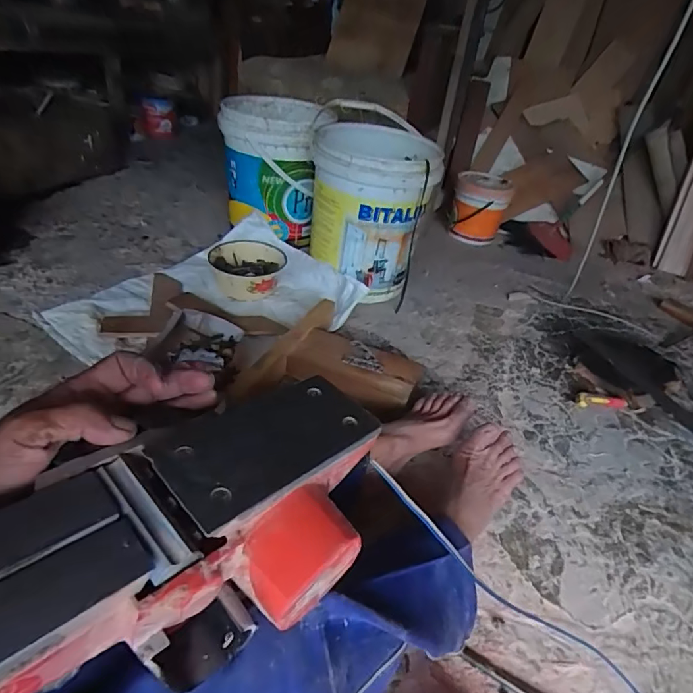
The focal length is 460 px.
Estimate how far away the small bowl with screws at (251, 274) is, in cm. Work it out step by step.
Endpoints: (207, 260), (286, 260)
Actual span: about 19.8 cm
Span in pixels = 286 - 207 = 79 px
Depth = focal length * actual span / span in pixels = 460 * 19.8 / 79 = 115.3 cm
